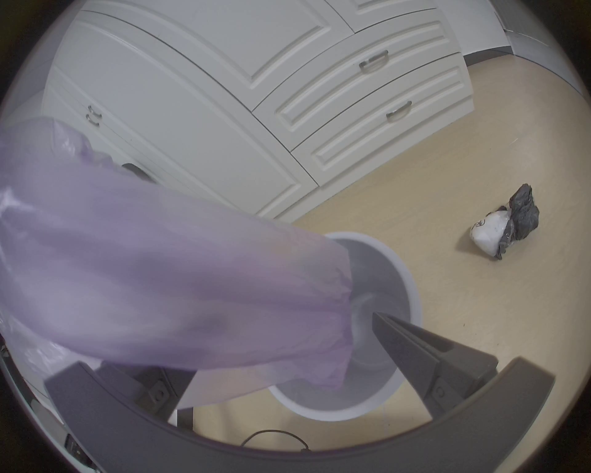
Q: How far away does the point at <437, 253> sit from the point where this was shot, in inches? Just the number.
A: 11.6
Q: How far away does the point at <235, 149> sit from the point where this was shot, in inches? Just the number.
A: 19.4
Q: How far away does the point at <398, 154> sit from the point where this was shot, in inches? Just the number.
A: 20.4
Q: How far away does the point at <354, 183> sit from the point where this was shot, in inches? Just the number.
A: 24.2
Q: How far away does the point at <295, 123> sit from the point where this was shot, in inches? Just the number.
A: 17.3
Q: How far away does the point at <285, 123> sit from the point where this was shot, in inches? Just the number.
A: 17.3
